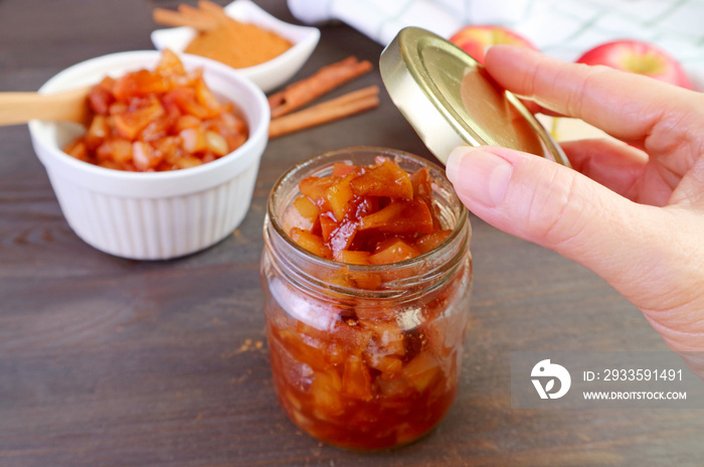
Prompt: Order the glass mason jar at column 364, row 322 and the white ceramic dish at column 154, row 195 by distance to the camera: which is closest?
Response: The glass mason jar is in front.

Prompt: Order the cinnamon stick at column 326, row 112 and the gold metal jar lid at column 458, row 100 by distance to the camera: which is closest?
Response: The gold metal jar lid is in front.

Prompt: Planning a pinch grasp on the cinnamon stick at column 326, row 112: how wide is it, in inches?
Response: Around 0.4in, I'd say.

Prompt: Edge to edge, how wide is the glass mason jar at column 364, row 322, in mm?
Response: Best guess: 67mm.

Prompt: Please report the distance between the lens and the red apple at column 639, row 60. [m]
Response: 0.464m from the camera.

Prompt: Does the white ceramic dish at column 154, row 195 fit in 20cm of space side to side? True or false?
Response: True.

